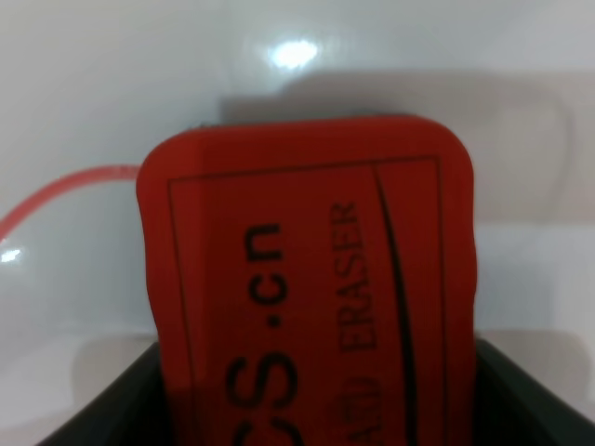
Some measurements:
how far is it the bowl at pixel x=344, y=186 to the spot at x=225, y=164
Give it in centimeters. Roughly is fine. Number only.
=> no bowl visible
How much distance separates the camera from the spot at x=94, y=102 in centimeters? Roughly is fine. Number only.
=> 10
For this image, determine the depth of the spot at x=177, y=381. Give it in centimeters. Roughly is fine. Number only.
=> 9
the depth at the eraser at pixel x=307, y=280 in centimeters? Roughly is fine. Number only.
=> 9
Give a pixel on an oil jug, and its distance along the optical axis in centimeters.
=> not found
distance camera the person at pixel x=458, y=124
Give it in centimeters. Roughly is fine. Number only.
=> not visible
